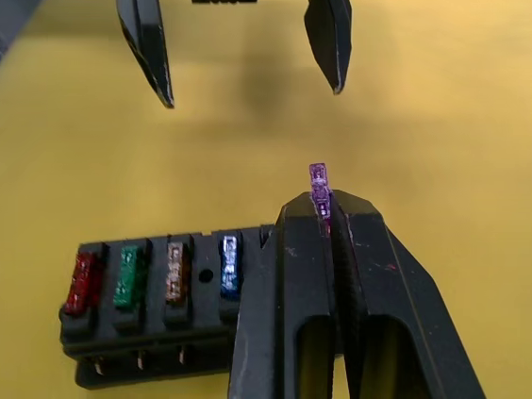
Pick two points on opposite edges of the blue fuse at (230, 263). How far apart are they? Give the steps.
True size ≈ 2.2 cm
Endpoints: (230, 236), (230, 298)
Apparent size = 298 - 236 = 62 px
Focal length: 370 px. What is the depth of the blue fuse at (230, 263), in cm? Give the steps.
Distance from the camera = focal length · true size / apparent size = 370 · 2.2 / 62 = 13.1 cm
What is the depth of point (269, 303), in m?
0.061
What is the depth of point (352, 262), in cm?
6.7
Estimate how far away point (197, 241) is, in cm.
13.7
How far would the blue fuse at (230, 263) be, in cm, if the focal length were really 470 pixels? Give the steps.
Distance from the camera = focal length · true size / apparent size = 470 · 2.2 / 62 = 16.7 cm
